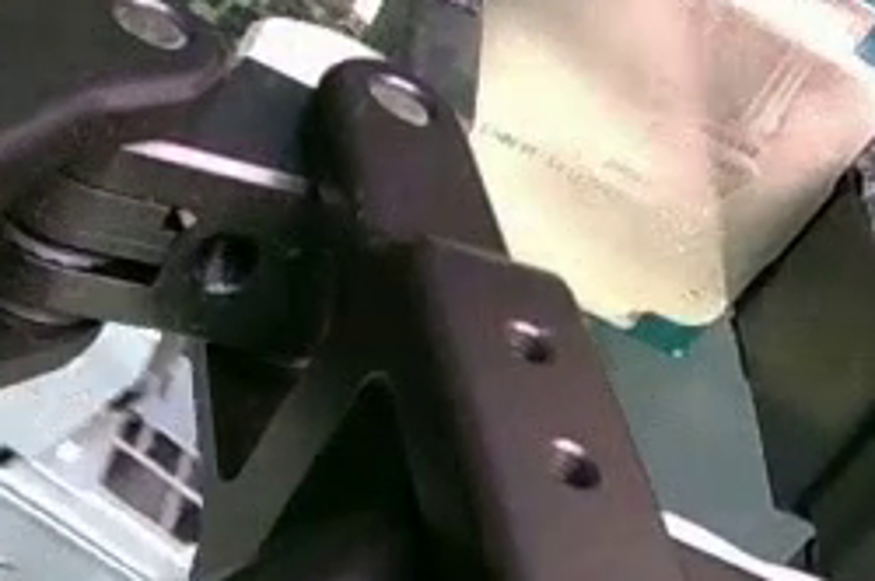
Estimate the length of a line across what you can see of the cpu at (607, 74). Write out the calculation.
Real span ≈ 4.2 cm
Opposite edges: (484, 3), (820, 197)
Span in pixels = √((820 - 484)² + (197 - 3)²) = 388 px
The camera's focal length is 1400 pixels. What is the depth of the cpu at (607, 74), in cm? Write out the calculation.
Distance from the camera = focal length · real span / span in pixels = 1400 · 4.2 / 388 = 15.2 cm
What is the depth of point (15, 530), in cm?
33.3
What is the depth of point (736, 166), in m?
0.147
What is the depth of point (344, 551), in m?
0.075
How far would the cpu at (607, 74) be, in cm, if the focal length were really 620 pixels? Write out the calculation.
Distance from the camera = focal length · real span / span in pixels = 620 · 4.2 / 388 = 6.7 cm
